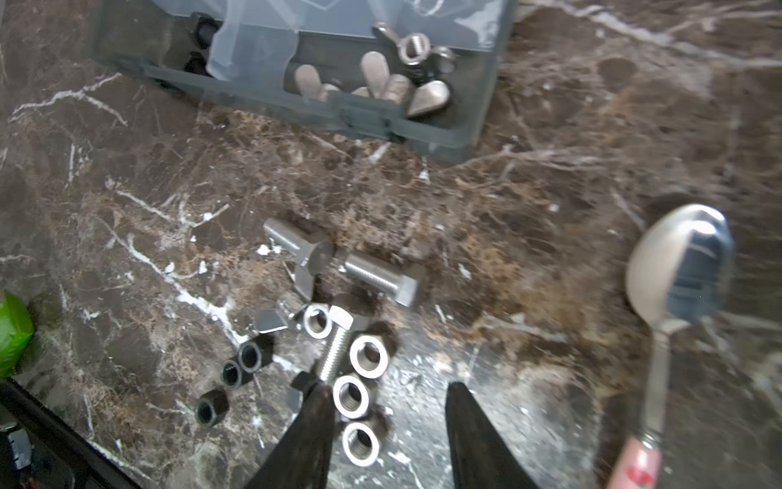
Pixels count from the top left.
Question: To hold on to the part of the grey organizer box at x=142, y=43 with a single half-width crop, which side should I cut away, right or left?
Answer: Right.

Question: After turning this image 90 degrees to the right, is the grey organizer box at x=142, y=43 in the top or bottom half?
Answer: Top.

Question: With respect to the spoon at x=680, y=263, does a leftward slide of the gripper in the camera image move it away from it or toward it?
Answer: Away from it.

